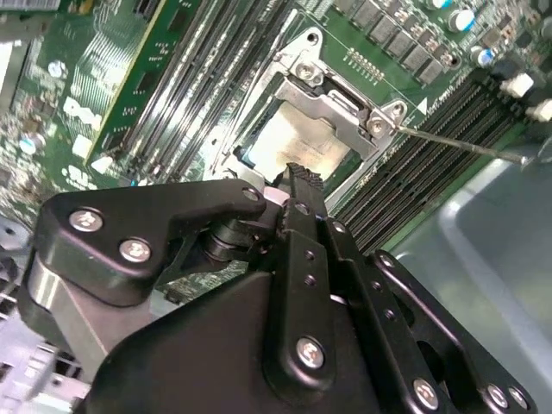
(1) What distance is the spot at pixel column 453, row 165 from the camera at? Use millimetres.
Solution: 188
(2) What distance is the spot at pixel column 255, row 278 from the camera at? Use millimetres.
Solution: 84
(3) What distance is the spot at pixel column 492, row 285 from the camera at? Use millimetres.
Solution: 154
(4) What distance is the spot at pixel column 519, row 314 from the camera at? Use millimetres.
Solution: 139
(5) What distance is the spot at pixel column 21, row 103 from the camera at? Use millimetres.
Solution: 175
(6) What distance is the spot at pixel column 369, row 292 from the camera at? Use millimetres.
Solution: 90
